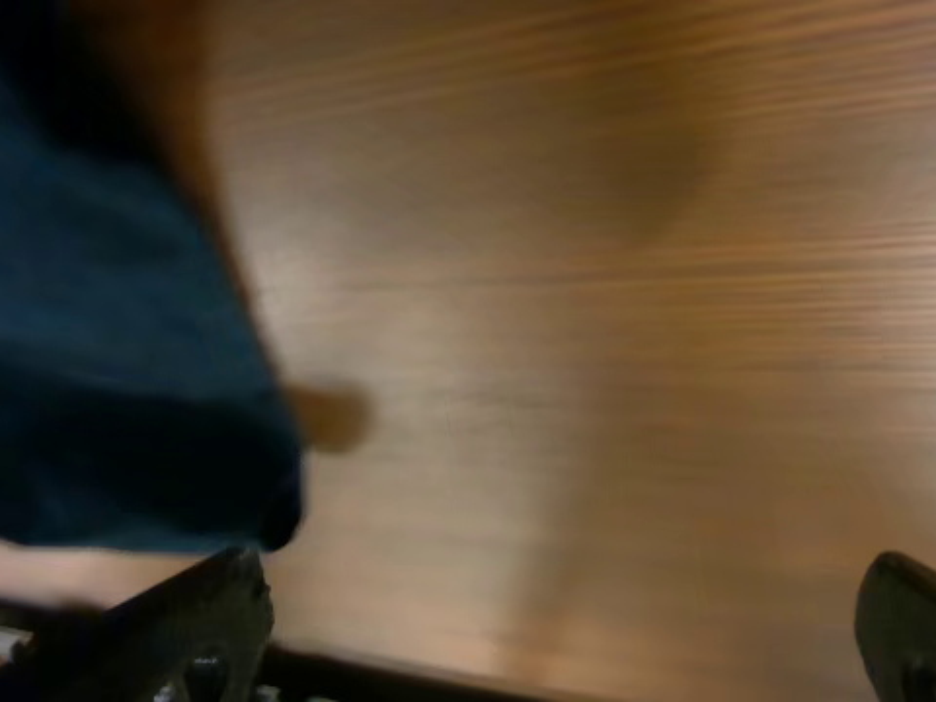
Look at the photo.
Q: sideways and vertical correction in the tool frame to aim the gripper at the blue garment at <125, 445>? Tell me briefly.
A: You'd move 0.17 meters left and 0.07 meters down.
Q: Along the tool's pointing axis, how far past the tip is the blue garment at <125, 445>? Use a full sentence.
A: The forward offset of the blue garment at <125, 445> from the gripper's fingertips along the approach axis is 0.14 meters.
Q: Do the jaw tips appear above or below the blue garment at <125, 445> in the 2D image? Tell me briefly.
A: In the 2D image, the jaw tips are below the blue garment at <125, 445>.
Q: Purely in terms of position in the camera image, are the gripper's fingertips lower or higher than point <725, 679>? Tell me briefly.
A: In the camera image, the gripper's fingertips appear higher than point <725, 679>.
